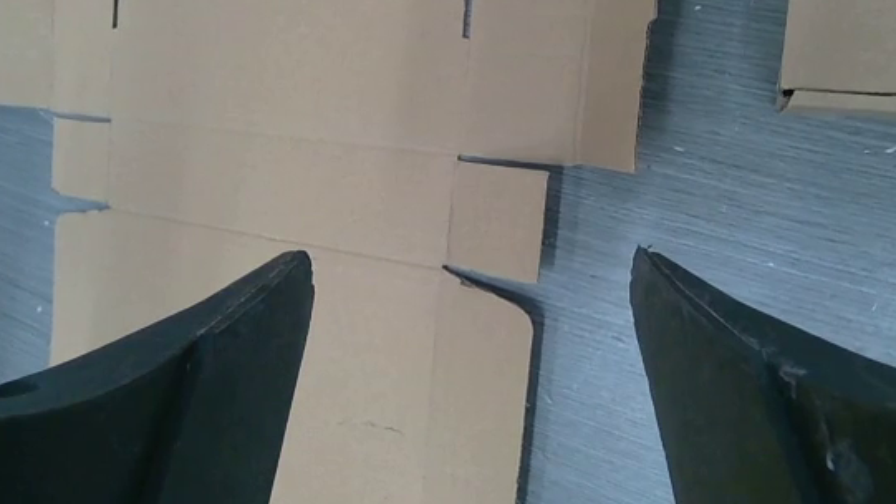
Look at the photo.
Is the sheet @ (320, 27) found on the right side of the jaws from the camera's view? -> no
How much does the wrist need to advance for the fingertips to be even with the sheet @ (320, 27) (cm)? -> 22.4
